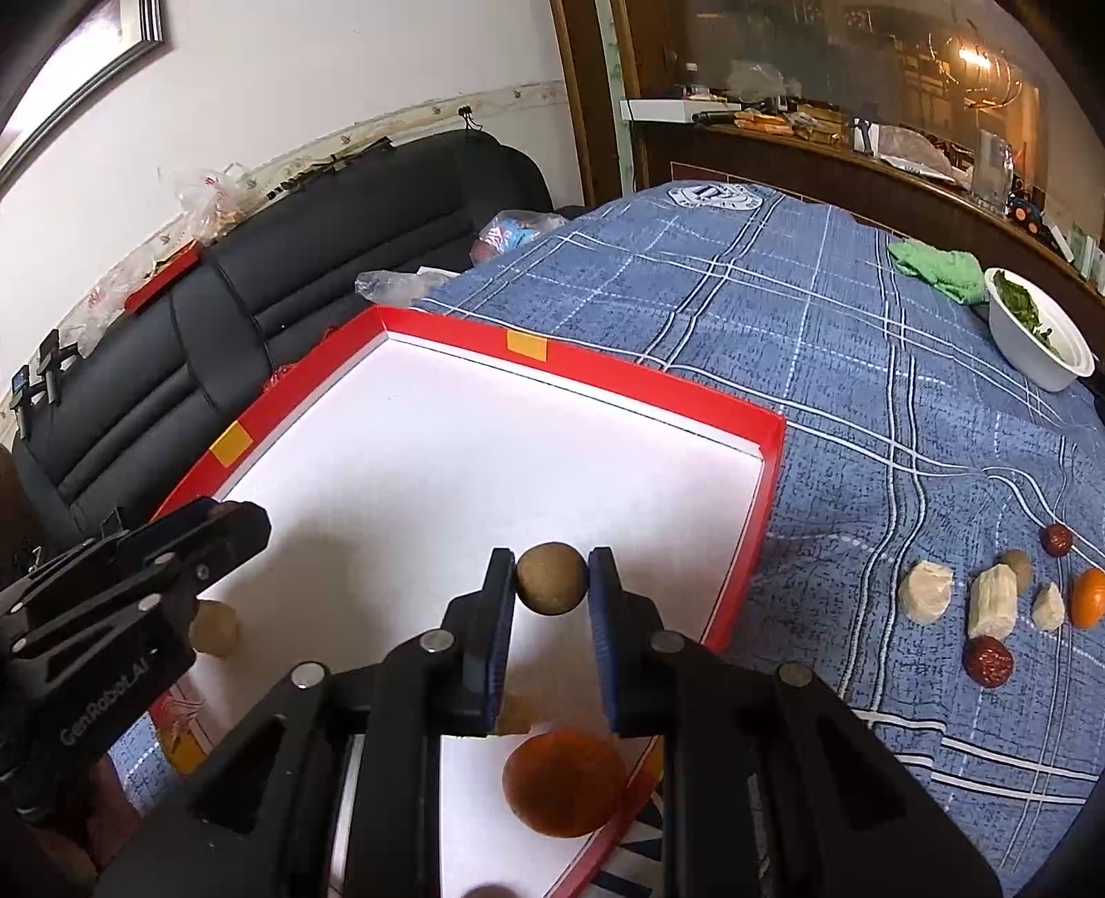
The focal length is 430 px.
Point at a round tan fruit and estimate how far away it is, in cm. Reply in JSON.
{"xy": [552, 577], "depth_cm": 10.2}
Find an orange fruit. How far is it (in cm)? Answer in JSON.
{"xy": [562, 785], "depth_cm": 8.0}
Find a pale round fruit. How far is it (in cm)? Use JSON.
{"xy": [215, 627], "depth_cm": 12.2}
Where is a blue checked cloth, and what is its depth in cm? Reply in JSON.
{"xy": [794, 331], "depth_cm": 22.9}
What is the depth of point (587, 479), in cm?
17.3
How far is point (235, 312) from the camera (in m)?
0.701
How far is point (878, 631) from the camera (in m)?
0.110
